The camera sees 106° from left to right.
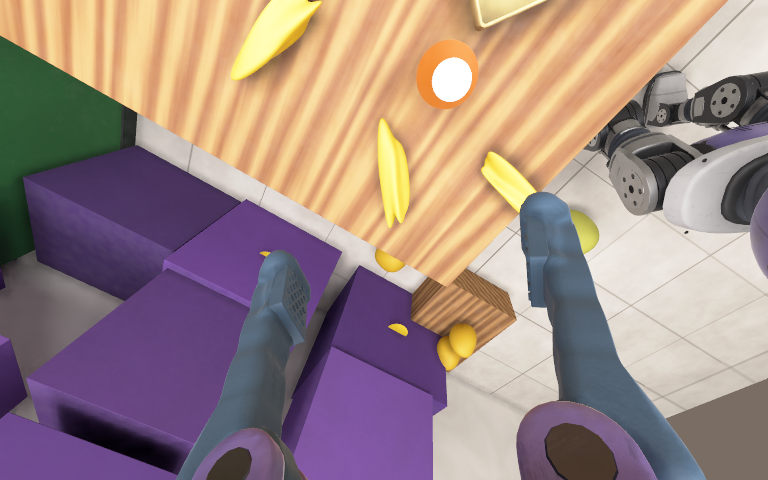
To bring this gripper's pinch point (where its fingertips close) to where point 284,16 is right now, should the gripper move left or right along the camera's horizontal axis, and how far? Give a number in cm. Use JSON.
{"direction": "left", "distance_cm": 15.6}

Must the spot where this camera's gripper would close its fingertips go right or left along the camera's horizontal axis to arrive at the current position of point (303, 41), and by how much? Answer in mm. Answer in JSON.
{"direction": "left", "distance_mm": 141}

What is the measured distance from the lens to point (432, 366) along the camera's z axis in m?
1.481

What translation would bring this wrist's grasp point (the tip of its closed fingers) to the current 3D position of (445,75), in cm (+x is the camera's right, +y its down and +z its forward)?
(4.4, -14.6, 11.5)

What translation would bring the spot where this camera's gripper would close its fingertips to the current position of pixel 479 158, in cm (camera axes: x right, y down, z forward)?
(16.6, -15.4, 39.8)

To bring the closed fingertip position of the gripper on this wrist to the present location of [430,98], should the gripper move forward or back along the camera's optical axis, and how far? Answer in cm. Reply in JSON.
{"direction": "forward", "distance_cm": 19.1}

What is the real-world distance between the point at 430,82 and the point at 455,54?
0.034 m

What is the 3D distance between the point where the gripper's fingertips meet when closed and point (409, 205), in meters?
0.474

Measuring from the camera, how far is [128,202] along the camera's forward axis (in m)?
1.281

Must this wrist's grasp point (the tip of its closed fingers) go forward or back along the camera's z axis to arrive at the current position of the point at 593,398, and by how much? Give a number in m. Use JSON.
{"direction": "back", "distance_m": 0.082}

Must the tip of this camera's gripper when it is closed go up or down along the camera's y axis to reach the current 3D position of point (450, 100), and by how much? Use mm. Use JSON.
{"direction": "up", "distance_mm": 129}

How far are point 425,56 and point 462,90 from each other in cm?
9.6

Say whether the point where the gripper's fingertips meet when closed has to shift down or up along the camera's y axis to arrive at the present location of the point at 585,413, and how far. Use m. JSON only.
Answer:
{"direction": "down", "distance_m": 0.026}

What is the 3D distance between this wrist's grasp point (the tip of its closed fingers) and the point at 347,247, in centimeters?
160.3

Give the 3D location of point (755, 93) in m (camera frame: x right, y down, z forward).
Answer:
(0.983, -0.388, 0.767)

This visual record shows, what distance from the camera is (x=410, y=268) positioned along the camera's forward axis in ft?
5.702

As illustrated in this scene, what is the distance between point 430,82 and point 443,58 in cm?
2.4

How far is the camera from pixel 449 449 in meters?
1.752

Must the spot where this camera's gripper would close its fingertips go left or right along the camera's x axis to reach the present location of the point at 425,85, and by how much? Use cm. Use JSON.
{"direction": "right", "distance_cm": 3.6}

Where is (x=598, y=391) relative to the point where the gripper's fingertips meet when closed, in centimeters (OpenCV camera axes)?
(3.1, 2.4, -8.1)
